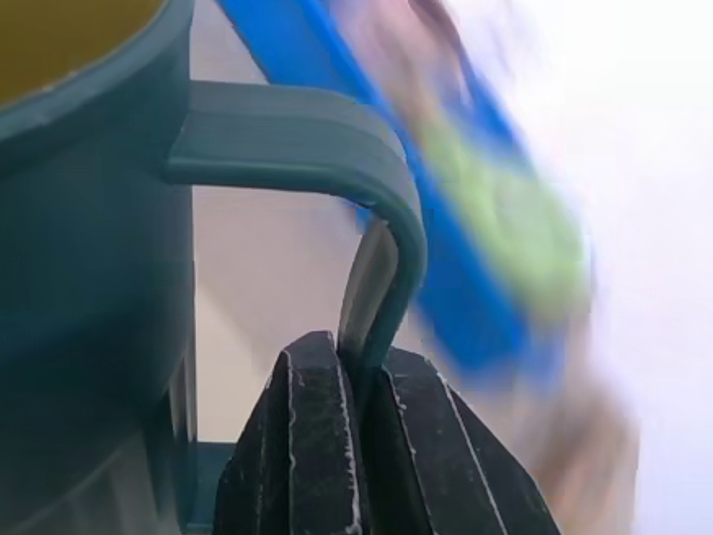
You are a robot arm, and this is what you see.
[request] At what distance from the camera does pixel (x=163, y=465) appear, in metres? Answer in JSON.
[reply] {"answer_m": 0.087}
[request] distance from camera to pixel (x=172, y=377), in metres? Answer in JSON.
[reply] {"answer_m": 0.081}
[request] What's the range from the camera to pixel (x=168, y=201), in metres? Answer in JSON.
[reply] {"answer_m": 0.067}
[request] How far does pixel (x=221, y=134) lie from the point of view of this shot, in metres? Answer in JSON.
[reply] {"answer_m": 0.067}
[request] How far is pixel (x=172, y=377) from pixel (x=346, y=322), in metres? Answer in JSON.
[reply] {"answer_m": 0.023}
